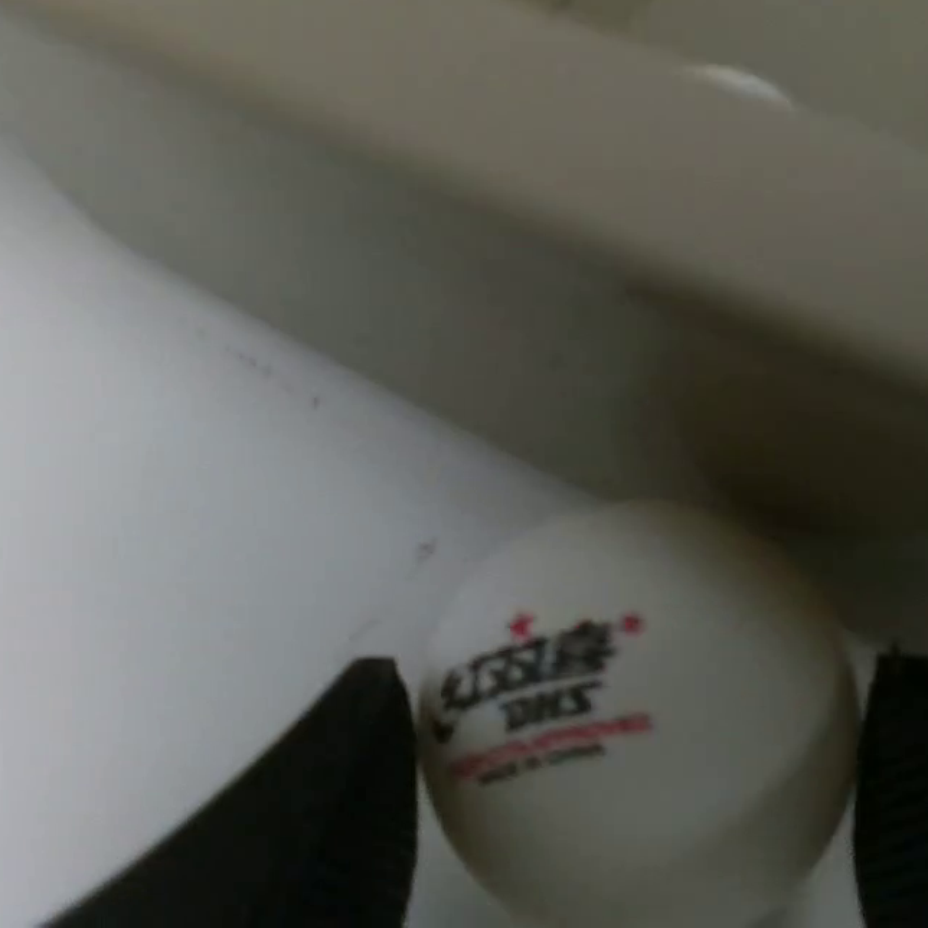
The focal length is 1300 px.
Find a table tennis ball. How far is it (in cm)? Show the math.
Position in the image: (637, 716)
Opposite edges: (420, 716), (856, 716)
Size in pixels = 856 − 420 = 436 px
True size ≈ 3.5 cm
Distance from the camera = focal length × true size ÷ size in pixels = 1300 × 3.5 ÷ 436 = 10.4 cm
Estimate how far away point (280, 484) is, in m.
0.160
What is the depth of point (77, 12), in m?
0.080
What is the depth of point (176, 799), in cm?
13.5
